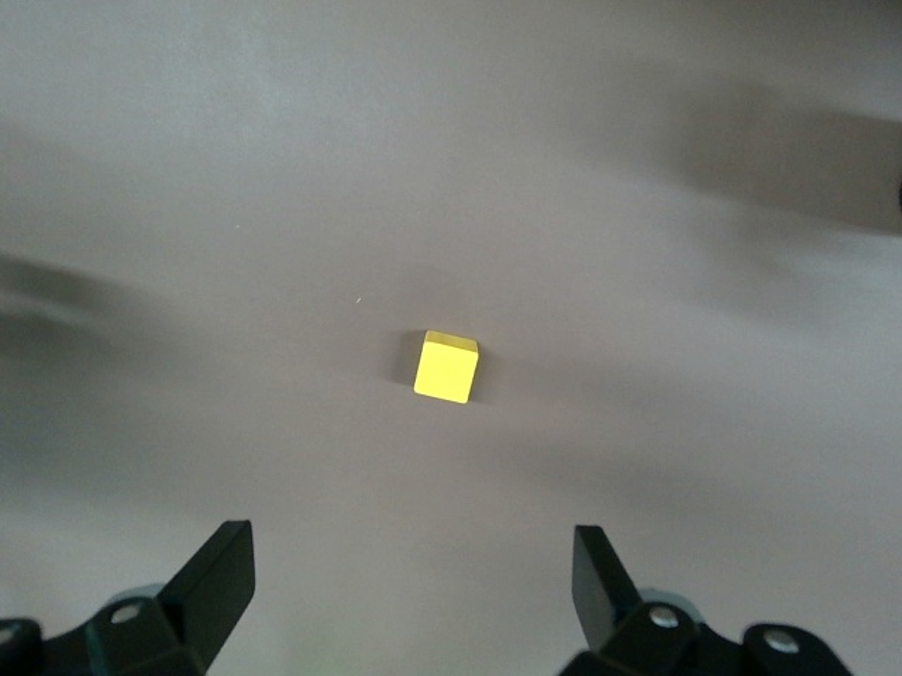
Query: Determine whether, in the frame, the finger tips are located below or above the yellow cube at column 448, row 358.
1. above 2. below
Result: 2.
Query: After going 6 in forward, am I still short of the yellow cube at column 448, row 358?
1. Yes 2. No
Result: 1.
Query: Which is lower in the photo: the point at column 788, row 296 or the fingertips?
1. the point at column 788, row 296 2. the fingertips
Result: 2.
